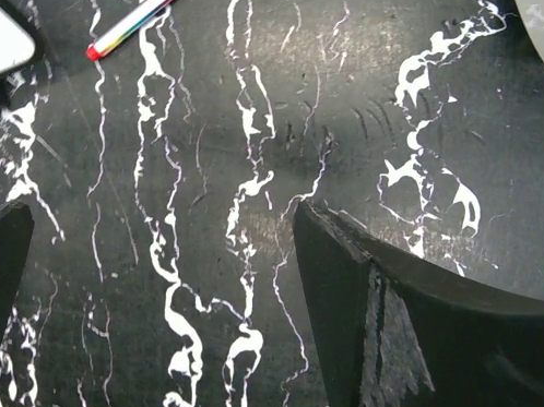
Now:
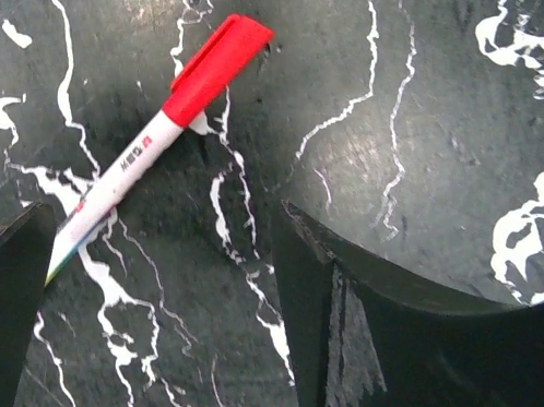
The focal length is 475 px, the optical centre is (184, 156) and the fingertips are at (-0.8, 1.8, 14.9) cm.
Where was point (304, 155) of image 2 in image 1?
out of view
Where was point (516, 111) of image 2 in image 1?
out of view
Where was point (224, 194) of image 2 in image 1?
[237, 9]
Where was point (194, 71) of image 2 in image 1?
out of view
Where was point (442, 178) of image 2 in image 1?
[372, 23]
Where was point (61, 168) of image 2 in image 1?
out of view
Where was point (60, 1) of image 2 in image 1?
out of view
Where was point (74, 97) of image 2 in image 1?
out of view
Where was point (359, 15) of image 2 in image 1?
out of view
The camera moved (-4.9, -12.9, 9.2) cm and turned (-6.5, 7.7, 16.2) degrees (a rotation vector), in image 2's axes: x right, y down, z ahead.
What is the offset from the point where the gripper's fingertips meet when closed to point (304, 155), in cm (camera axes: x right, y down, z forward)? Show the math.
Same point in image 1: out of view, so can't triangulate
Depth ≈ 16.5 cm
Right of the camera = (x - centre x) * depth / focal length = (304 - 184) * 16.5 / 475 = 4.2 cm
Down from the camera = (y - centre y) * depth / focal length = (155 - 156) * 16.5 / 475 = 0.0 cm
Offset = (right, down, depth) - fingertips = (4.2, 0.0, 16.5) - (-0.8, 1.8, 14.9) = (5.0, -1.8, 1.6) cm
Is that point where the fingertips would close? no
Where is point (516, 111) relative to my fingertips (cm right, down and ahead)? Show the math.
Same point in image 1: out of view, so can't triangulate
Depth ≈ 15.3 cm
Right of the camera = (x - centre x) * depth / focal length = (516 - 184) * 15.3 / 475 = 10.7 cm
Down from the camera = (y - centre y) * depth / focal length = (111 - 156) * 15.3 / 475 = -1.4 cm
Offset = (right, down, depth) - fingertips = (10.7, -1.4, 15.3) - (-0.8, 1.8, 14.9) = (11.5, -3.2, 0.4) cm
Is that point where the fingertips would close? no
